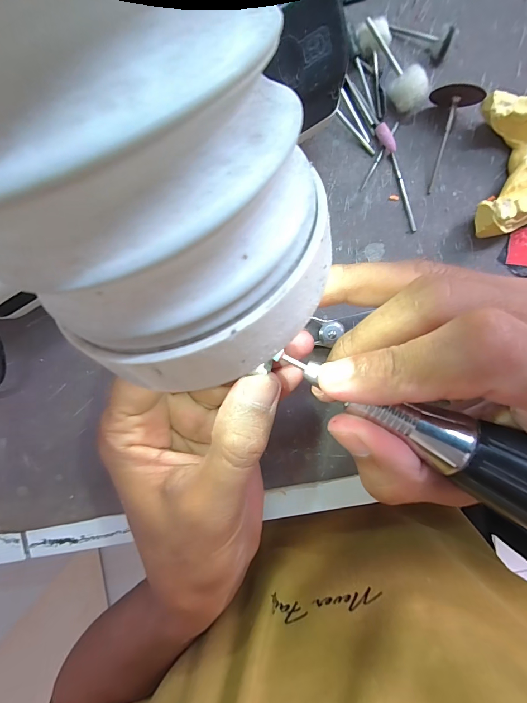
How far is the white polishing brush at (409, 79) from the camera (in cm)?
17.1
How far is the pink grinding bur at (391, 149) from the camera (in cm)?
17.9
